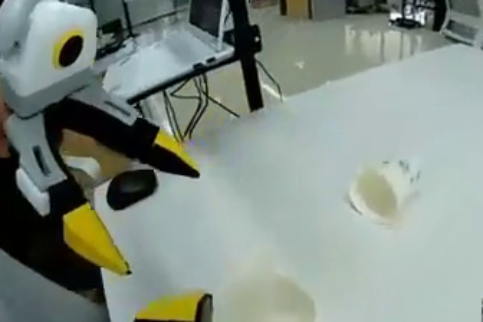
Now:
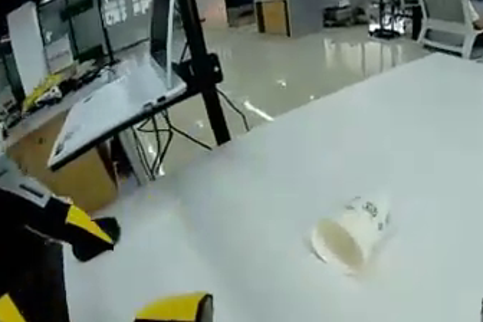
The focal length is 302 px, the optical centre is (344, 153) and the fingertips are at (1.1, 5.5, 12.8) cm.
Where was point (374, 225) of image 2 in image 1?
[407, 180]
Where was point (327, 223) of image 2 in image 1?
[368, 174]
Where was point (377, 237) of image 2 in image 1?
[409, 191]
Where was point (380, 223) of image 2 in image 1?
[411, 178]
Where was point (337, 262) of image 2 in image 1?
[371, 213]
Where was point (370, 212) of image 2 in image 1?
[403, 167]
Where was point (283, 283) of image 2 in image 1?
[323, 230]
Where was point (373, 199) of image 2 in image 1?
[405, 157]
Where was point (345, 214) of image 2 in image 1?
[382, 168]
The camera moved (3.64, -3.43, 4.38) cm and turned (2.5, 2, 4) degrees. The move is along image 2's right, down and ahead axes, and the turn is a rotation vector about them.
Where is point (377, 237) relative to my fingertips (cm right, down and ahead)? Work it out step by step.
Match in image 1: (409, 191)
Lens distortion: too large to triangulate
Depth by eye ≈ 30.9 cm
Right of the camera ≈ 3.4 cm
Down from the camera ≈ 8.9 cm
Offset = (right, down, depth) - fingertips = (3.4, 8.9, 30.9) - (1.1, 5.5, 12.8) = (2.3, 3.4, 18.1) cm
Would closing now pinch that exact spot? no
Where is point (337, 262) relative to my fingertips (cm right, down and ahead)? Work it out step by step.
Match in image 1: (371, 213)
Lens distortion: too large to triangulate
Depth by eye ≈ 33.1 cm
Right of the camera ≈ -0.9 cm
Down from the camera ≈ 12.5 cm
Offset = (right, down, depth) - fingertips = (-0.9, 12.5, 33.1) - (1.1, 5.5, 12.8) = (-2.0, 7.0, 20.3) cm
Would closing now pinch that exact spot? no
